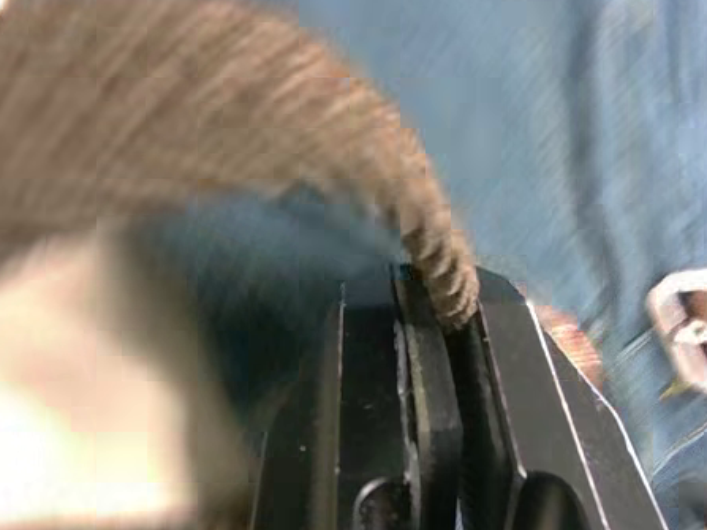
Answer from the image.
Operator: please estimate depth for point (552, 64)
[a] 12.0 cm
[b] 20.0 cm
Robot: b
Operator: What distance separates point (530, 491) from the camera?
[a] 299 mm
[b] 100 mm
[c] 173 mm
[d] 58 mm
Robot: d
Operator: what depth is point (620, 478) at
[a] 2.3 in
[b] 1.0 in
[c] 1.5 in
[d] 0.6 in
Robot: a
